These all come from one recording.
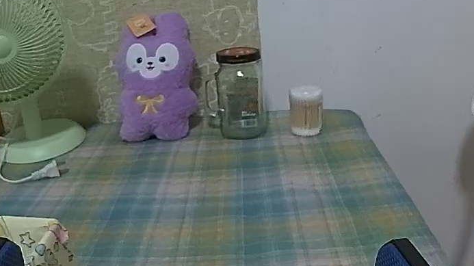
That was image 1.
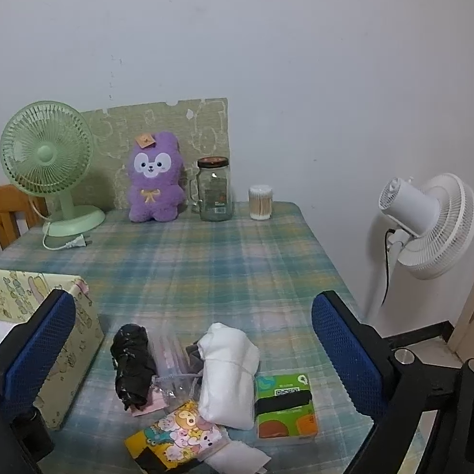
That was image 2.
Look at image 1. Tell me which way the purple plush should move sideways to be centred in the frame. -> right
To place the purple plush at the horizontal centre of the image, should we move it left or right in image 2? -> right
